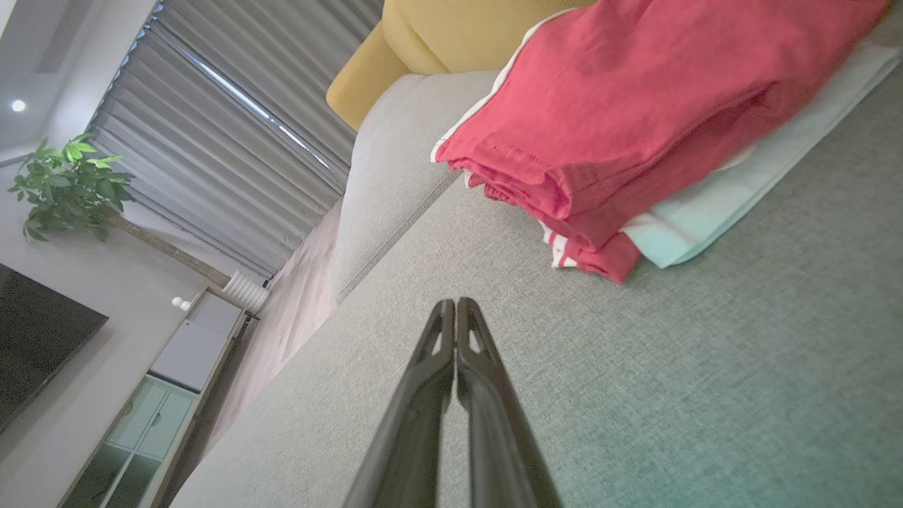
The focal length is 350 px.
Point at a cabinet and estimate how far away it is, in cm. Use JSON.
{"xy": [176, 375], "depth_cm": 209.8}
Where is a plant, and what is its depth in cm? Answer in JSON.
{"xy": [68, 183], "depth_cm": 235.2}
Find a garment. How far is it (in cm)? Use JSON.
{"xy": [635, 119], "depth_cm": 13.9}
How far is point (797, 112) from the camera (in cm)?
12.9
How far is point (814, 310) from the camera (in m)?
0.108
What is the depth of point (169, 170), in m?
3.222
